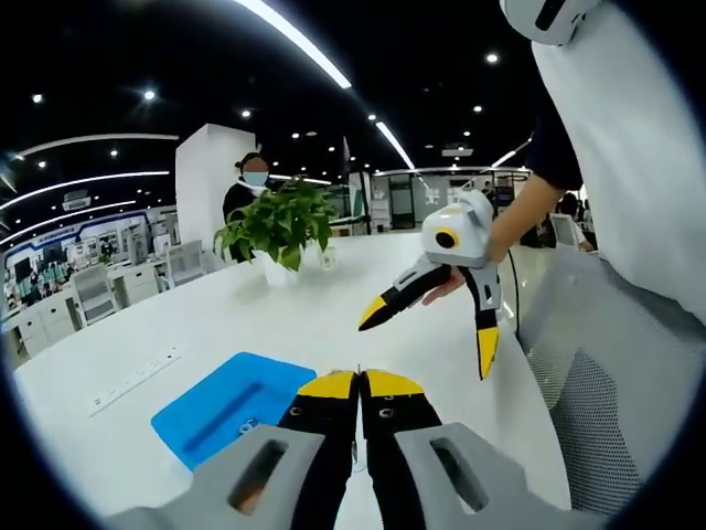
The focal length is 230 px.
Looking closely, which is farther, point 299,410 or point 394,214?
point 394,214

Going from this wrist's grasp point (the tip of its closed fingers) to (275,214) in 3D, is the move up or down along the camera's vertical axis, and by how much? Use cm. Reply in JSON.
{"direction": "up", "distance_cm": 19.9}

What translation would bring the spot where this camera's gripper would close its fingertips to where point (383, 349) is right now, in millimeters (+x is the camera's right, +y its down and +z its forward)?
(36, 72, 231)

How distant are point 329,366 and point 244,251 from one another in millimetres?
506

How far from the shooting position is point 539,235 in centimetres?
405.3

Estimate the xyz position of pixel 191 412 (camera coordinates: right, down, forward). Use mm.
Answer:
(-184, 162, 168)

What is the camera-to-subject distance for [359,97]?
3073 mm

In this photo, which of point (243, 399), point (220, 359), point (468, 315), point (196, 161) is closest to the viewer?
point (243, 399)

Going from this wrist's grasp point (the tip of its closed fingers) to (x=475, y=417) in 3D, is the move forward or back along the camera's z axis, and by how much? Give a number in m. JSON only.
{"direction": "forward", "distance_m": 0.069}

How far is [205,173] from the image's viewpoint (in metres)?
2.53

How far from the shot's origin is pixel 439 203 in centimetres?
545.8

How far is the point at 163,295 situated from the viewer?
69.9 cm

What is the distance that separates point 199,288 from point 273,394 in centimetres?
72.4

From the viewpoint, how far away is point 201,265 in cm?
225.4

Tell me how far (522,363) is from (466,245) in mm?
196

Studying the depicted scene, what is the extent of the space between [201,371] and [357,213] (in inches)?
76.38

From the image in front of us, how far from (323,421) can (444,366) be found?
0.883 ft

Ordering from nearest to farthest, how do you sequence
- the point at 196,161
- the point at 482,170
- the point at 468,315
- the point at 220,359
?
the point at 220,359
the point at 468,315
the point at 196,161
the point at 482,170

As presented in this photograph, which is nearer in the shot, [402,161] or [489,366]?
[489,366]

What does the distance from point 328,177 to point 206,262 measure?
382.7 centimetres

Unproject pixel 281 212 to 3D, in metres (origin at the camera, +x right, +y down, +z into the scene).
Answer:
(-0.210, -0.146, 0.608)

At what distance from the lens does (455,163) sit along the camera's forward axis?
5.22m

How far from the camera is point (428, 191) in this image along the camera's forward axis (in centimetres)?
545.8

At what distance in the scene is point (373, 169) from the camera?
5611 mm

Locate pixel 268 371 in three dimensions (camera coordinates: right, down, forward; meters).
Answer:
(-0.110, 0.130, 0.251)

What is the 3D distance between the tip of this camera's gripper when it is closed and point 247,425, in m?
0.18

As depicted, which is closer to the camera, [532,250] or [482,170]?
[532,250]
